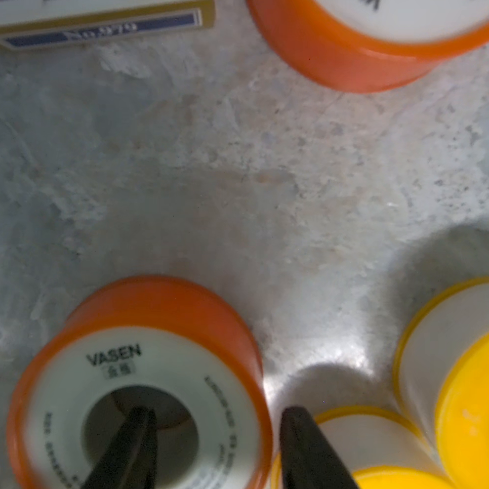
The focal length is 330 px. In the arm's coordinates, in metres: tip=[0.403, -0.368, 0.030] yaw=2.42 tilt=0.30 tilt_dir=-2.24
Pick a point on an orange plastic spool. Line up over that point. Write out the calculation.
Orange plastic spool: pixel (109, 371)
Where the gripper would land: (219, 418)
Offset right in the picture: about -0.026 m
Offset up in the picture: about 0.021 m
Picture right, in the arm's axes = (cos(yaw), sin(yaw)) = (cos(2.42), sin(2.42)) = (-0.751, 0.661)
Picture up, in the arm's axes = (-sin(yaw), cos(yaw)) = (-0.661, -0.751)
Move = offset right * picture right + offset up * picture up = -0.026 * (-0.751, 0.661) + 0.021 * (-0.661, -0.751) = (0.006, -0.033) m
Target = tip + move = (0.403, -0.368) + (0.006, -0.033) = (0.409, -0.401) m
Length of the move = sqrt(0.006^2 + (-0.033)^2) = 0.034 m
Lined up already (within 0.02 m)? 0.034 >= 0.02, so no
